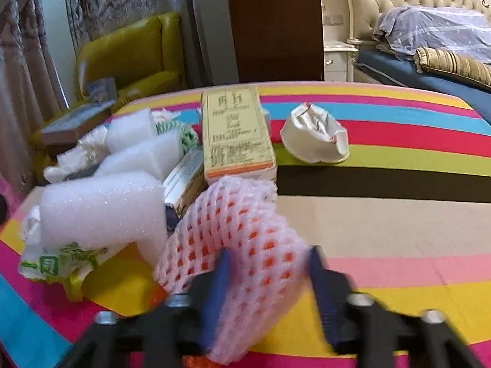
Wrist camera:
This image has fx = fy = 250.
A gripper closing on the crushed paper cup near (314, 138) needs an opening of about 7.2 centimetres.
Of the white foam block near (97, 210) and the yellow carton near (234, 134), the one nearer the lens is the white foam block.
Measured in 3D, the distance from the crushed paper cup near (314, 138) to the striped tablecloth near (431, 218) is 12.8 centimetres.
